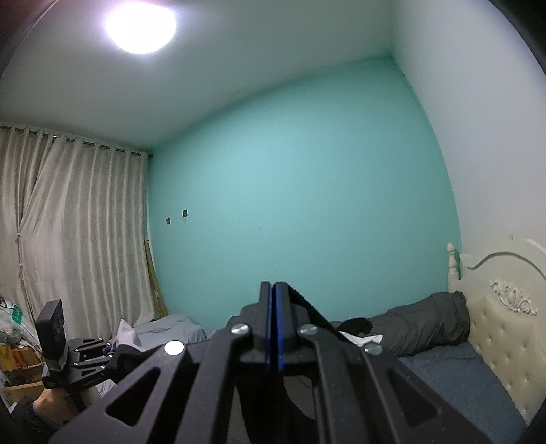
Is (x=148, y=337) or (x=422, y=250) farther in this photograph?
(x=148, y=337)

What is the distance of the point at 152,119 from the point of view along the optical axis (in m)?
1.625

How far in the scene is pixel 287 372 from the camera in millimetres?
67

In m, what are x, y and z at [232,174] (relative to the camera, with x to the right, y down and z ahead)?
(-0.317, -0.506, 1.694)

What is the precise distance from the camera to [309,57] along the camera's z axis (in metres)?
1.194

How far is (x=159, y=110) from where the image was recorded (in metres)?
1.531

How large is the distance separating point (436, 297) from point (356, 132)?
1228mm

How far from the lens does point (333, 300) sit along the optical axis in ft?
4.476

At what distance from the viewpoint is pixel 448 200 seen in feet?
3.329

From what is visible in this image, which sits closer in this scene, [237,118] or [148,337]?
[148,337]

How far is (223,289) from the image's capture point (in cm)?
173.1

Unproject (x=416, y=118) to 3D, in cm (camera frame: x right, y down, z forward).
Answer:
(105.9, -83.7, 106.9)

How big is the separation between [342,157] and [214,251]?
1.285 meters

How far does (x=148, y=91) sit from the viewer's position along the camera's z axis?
3.985 ft

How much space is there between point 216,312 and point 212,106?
1.948 m

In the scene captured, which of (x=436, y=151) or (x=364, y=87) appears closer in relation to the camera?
(x=436, y=151)

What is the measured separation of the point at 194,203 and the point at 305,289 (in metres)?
1.261
